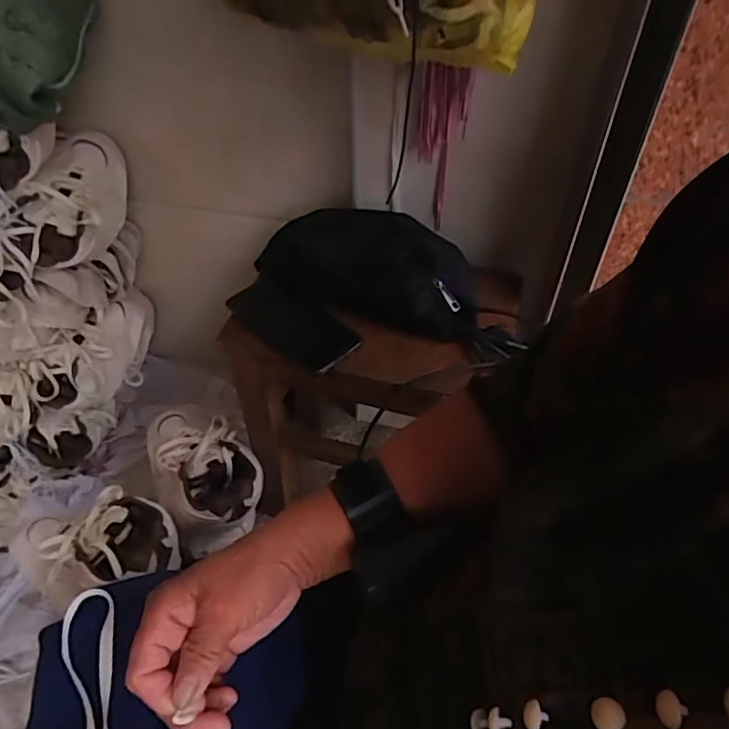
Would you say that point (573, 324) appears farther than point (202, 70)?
No

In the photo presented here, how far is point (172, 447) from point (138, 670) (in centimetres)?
48.5

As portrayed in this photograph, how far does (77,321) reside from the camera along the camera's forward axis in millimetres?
838

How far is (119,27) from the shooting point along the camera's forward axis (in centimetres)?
95.5

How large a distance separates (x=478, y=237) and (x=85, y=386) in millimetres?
620

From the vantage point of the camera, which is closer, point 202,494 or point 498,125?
point 498,125

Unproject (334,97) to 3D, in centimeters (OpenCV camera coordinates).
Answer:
(-4.1, -36.4, 76.4)

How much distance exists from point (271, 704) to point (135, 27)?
102.4 cm

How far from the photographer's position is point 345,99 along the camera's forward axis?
0.77m

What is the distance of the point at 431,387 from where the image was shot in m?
0.60

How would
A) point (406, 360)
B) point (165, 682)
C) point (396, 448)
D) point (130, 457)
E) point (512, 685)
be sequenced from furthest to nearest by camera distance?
point (130, 457) → point (406, 360) → point (396, 448) → point (165, 682) → point (512, 685)

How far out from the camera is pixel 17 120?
2.119 feet

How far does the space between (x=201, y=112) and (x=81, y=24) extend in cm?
18.0

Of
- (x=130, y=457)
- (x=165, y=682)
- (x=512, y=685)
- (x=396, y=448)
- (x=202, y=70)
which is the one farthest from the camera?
(x=130, y=457)

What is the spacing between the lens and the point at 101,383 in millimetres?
869

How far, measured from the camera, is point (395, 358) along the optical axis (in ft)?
2.03

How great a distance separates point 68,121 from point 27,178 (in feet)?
0.49

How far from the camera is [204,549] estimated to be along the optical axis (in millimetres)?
815

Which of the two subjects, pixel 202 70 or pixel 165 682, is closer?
pixel 165 682

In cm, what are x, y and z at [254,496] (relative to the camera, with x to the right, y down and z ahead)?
(-14.9, 17.9, 75.5)

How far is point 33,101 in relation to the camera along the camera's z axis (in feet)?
2.00

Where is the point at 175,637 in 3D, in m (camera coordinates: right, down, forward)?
(-0.107, 0.156, 0.318)

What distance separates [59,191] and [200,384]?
0.42 m
